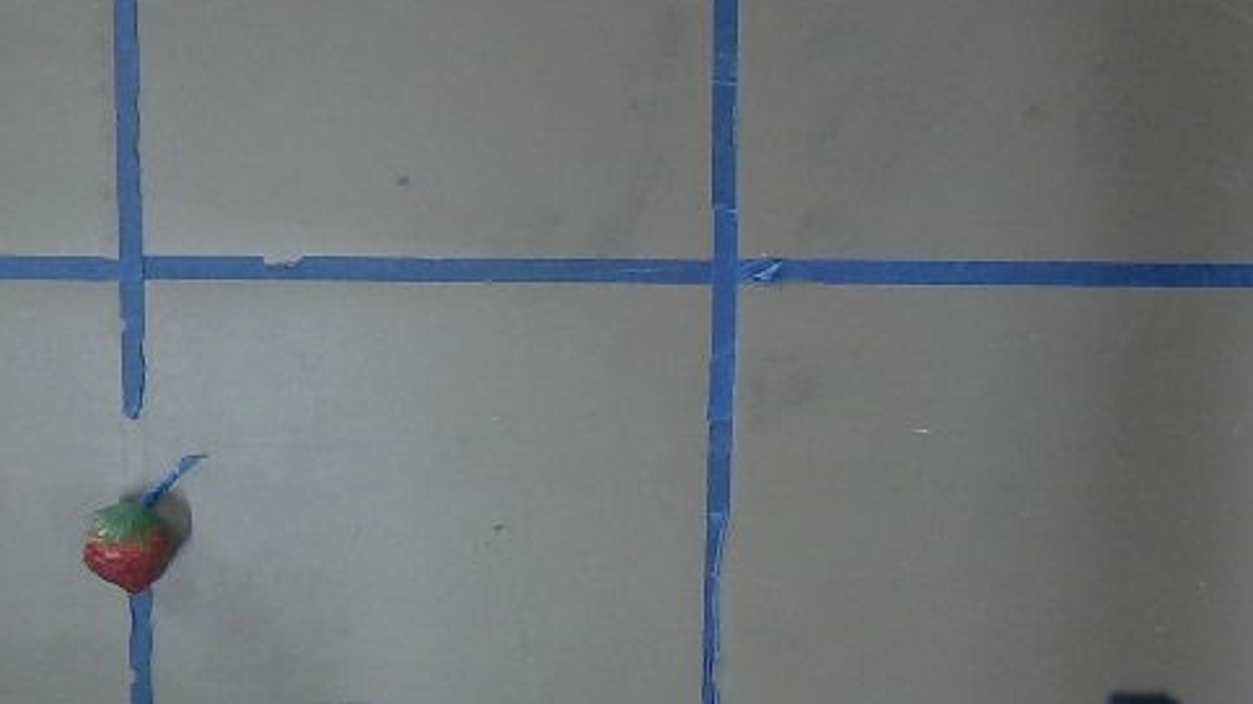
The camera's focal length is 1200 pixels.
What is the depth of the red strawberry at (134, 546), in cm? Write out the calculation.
Real size ~ 3.3 cm
Edge pixels: (91, 525), (167, 563)
Apparent size = sqrt((167 - 91)**2 + (563 - 525)**2) = 85 px
Depth = focal length * real size / apparent size = 1200 * 3.3 / 85 = 46.6 cm
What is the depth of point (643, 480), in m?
0.503
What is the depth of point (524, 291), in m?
0.497
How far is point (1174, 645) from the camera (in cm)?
50.7
